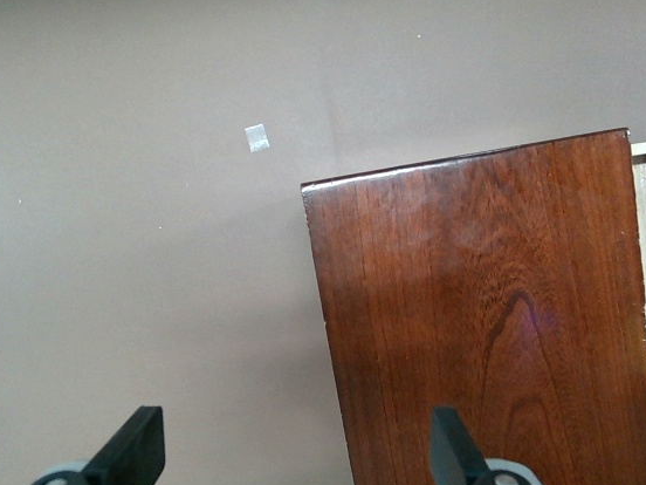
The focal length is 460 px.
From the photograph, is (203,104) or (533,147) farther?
(203,104)

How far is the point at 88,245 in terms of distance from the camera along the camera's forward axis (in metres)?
0.578

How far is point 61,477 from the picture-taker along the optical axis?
11.0 centimetres

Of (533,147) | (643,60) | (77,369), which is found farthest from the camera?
(77,369)

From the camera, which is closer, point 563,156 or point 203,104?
point 563,156

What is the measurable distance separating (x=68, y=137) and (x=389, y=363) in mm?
480

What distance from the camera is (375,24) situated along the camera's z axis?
54.3 centimetres

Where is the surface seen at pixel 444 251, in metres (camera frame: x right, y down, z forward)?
(0.095, 0.007, 0.356)

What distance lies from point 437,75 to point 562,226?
275mm

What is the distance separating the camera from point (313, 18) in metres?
0.545

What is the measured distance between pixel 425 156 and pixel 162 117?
1.071 feet

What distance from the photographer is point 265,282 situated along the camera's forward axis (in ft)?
1.886

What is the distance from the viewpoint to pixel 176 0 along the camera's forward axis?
54.7 centimetres

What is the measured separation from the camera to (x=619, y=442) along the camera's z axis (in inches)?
14.35

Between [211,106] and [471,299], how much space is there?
386 millimetres

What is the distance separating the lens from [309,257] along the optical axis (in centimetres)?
57.0

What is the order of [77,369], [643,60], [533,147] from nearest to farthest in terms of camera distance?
1. [533,147]
2. [643,60]
3. [77,369]

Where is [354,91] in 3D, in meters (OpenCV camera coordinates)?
(0.038, -0.182, 0.551)

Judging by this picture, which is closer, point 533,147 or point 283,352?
point 533,147

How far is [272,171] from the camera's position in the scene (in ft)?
1.845

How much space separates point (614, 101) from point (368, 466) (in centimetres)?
50.5

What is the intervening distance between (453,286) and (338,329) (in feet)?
0.320

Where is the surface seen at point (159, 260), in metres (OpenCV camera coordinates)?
(-0.207, 0.023, 0.577)
